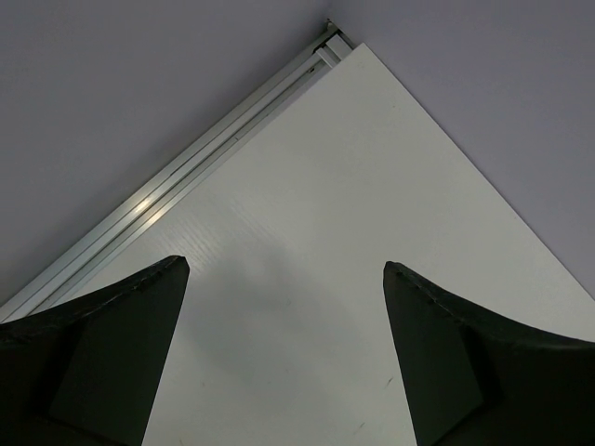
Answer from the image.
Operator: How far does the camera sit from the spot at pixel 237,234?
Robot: around 382 mm
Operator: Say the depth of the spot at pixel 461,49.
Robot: around 351 mm
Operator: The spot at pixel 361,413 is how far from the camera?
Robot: around 386 mm
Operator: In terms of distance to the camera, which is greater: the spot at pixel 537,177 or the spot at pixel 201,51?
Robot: the spot at pixel 537,177
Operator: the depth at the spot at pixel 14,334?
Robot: around 69 mm
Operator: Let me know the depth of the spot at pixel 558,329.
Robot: around 450 mm
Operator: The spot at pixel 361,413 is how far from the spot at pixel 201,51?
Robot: around 383 mm
